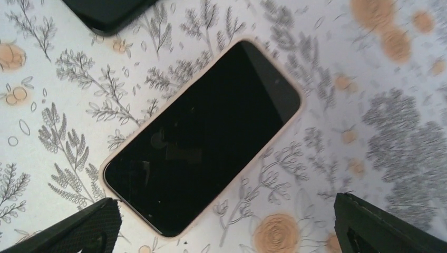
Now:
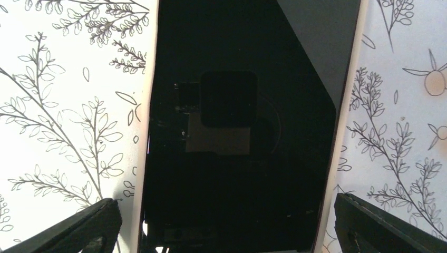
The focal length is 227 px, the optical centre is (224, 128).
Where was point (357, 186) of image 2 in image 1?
[312, 189]
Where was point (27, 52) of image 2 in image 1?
[146, 108]
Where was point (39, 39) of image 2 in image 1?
[154, 102]
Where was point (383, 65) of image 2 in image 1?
[323, 126]
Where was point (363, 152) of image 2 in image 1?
[314, 170]
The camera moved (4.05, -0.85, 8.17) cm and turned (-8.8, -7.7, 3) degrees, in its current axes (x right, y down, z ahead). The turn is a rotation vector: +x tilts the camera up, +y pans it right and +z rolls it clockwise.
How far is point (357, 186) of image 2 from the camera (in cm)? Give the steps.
In image 1: (312, 189)
Lens distortion: small
Without the rotation = (312, 189) rotated by (8.8, 7.7, -3) degrees = (348, 150)
Shift in y = 150 − 186 = -36 px
Pixels from centre = 150 − 128 = 22 px
Depth = (focal length × move down − pixels from centre × move ahead) / shift = (227 × (-0.85) − 22 × 8.17) / (-36) = (-192.95 − 179.74) / (-36) = -372.69 / (-36) = 10.4 cm
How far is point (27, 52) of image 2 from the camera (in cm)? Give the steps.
In image 1: (146, 108)
Lens distortion: small
Without the rotation = (146, 108) rotated by (8.8, 7.7, -3) degrees = (176, 77)
Shift in x = 176 − 27 = 149 px
Pixels from centre = 176 − 224 = -48 px
Depth = (focal length × move right − pixels from centre × move ahead) / shift = (227 × 4.05 − (-48) × 8.17) / 149 = (919.35 − (-392.16)) / 149 = 1311.51 / 149 = 8.8 cm
